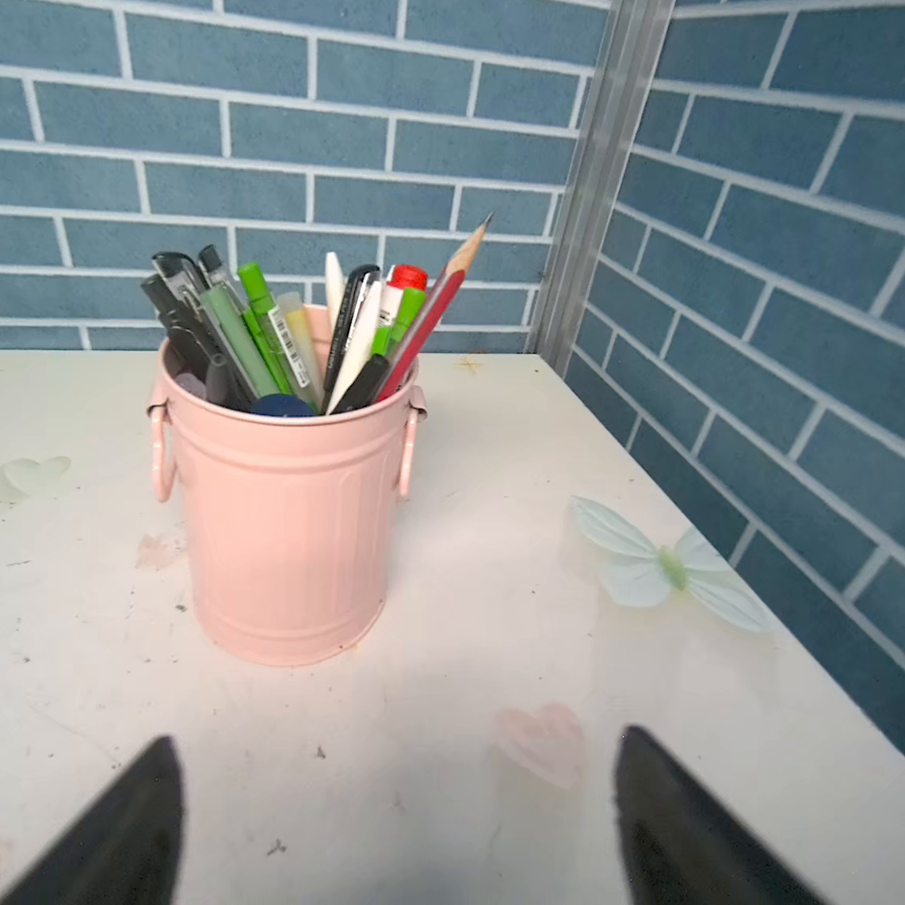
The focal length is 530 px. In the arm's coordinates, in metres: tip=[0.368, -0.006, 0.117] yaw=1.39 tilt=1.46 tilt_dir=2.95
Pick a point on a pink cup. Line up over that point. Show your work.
Pink cup: pixel (292, 522)
Spot straight below the gripper: below the image
Error right in the image ~ -0.030 m
Error up in the image ~ 0.091 m
Image right, in the arm's axes = (cos(yaw), sin(yaw)) = (cos(1.39), sin(1.39)) = (0.180, 0.984)
Image up, in the arm's axes = (-sin(yaw), cos(yaw)) = (-0.984, 0.180)
Move = error right * image right + error up * image up = -0.030 * (0.180, 0.984) + 0.091 * (-0.984, 0.180) = (-0.095, -0.013) m
Target = tip + move = (0.368, -0.006) + (-0.095, -0.013) = (0.273, -0.019) m
Length of the move = sqrt((-0.095)**2 + (-0.013)**2) = 0.096 m
Lined up already (within 0.02 m)? 0.096 >= 0.02, so no
